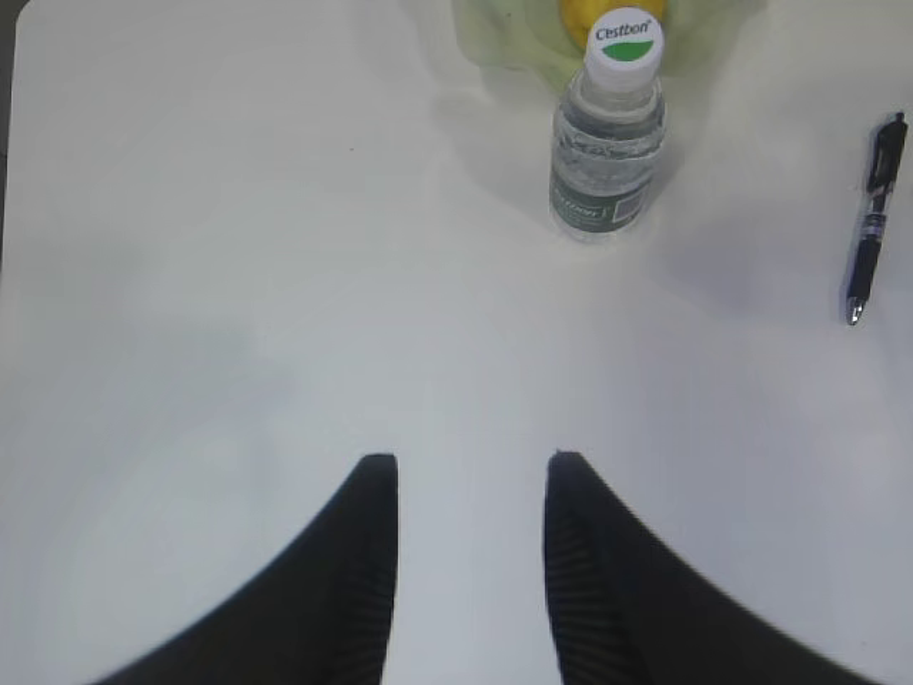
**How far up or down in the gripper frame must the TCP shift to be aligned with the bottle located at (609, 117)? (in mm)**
Up: 43 millimeters

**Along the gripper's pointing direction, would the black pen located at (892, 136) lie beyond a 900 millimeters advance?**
Nope

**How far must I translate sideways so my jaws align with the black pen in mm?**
Right: 269 millimeters

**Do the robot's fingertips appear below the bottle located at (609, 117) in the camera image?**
Yep

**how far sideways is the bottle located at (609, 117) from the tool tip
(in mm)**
Right: 68 millimeters

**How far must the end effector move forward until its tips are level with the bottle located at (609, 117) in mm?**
Around 239 millimeters

